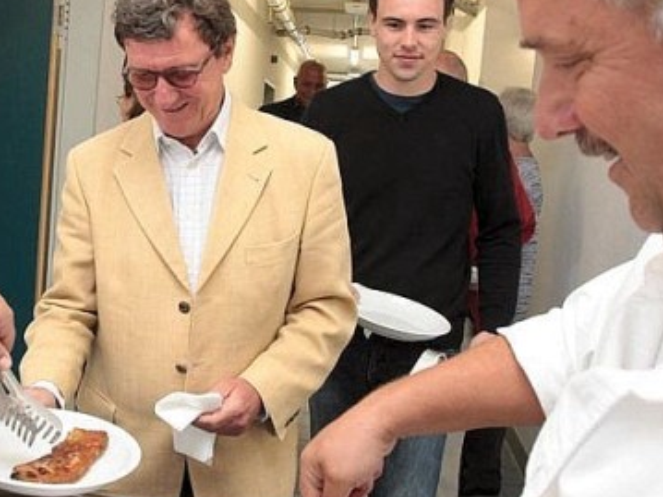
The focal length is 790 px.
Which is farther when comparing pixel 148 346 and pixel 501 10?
pixel 501 10

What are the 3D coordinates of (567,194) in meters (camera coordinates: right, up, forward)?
(1.26, 0.30, 4.64)

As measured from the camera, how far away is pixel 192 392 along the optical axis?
5.82 ft

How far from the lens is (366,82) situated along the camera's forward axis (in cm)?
285

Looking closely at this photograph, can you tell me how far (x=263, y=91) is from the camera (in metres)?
11.0

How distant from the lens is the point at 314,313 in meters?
1.91

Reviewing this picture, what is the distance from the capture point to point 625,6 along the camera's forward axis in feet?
2.36

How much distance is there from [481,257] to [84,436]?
5.99 feet

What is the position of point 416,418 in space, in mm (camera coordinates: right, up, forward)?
(124, -262, 1263)

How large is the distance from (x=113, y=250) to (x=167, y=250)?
0.13 m

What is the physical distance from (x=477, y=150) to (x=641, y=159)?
6.63 ft

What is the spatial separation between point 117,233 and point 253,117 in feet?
1.43

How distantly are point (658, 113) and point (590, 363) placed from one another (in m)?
0.50

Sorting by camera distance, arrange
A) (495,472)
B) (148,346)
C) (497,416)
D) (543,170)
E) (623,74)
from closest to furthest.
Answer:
(623,74) < (497,416) < (148,346) < (495,472) < (543,170)

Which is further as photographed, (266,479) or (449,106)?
(449,106)

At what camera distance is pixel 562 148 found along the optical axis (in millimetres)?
4874

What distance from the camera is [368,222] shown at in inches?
109

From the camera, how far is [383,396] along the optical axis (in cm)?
128

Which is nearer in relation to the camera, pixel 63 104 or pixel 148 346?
pixel 148 346

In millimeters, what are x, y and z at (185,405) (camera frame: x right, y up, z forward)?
(-291, -310, 1539)

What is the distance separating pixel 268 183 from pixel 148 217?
11.4 inches

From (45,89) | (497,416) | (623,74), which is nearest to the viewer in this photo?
(623,74)

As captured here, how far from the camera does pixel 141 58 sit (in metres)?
1.73
